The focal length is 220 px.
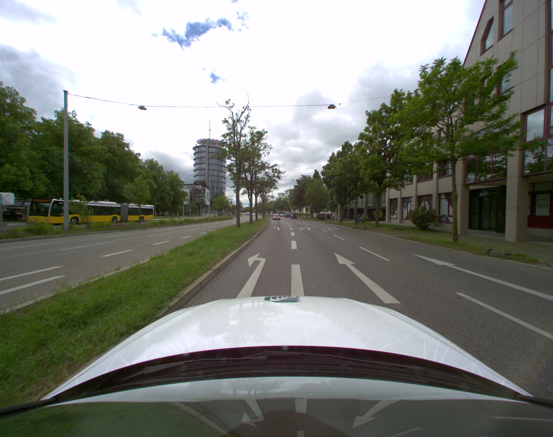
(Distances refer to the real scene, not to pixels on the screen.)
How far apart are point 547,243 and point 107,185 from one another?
51.7 meters

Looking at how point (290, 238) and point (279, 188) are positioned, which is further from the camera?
point (279, 188)

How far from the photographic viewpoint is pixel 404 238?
12.9m

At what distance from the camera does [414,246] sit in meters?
10.0

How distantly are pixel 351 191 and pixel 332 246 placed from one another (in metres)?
24.1

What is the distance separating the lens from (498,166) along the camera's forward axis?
496 inches

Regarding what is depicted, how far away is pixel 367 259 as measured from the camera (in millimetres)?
7050

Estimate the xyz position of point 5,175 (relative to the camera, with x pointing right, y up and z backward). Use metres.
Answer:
(-27.02, 4.30, -22.05)

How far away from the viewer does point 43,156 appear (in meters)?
26.9

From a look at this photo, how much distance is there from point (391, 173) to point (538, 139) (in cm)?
982

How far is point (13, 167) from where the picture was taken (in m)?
23.4

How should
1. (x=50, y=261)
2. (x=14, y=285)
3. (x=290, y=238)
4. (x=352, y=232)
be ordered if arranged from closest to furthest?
(x=14, y=285) → (x=50, y=261) → (x=290, y=238) → (x=352, y=232)

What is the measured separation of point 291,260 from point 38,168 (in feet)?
123

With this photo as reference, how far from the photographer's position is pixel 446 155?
10.6 meters

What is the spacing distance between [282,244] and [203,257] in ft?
17.8

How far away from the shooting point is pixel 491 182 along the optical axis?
558 inches

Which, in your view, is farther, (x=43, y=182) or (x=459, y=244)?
(x=43, y=182)

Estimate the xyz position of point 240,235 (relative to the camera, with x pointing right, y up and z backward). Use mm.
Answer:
(-1685, -796, -10357)

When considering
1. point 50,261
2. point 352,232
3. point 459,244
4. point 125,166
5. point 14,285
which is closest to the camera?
point 14,285

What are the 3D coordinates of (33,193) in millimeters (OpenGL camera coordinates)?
(-27380, 2841, -24887)

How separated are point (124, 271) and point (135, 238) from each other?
423 inches

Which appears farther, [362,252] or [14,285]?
[362,252]

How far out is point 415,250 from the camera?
882cm
